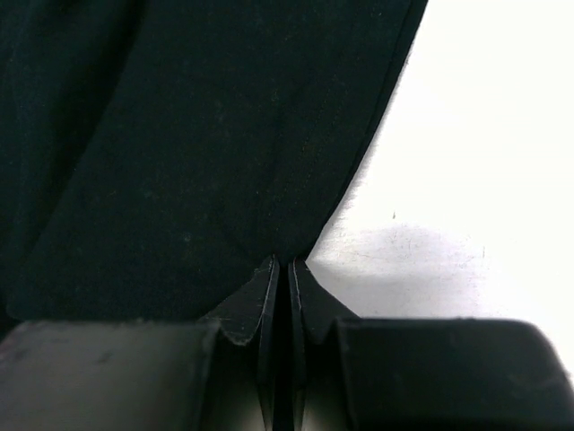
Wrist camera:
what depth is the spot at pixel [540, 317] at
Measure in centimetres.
13.9 cm
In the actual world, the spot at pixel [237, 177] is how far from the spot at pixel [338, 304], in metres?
0.079 m
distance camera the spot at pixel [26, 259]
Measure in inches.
6.2 in
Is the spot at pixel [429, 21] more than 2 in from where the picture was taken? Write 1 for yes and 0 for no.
1
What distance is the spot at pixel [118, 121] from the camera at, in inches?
6.3 in
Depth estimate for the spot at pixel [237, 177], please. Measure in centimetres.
15.1 cm
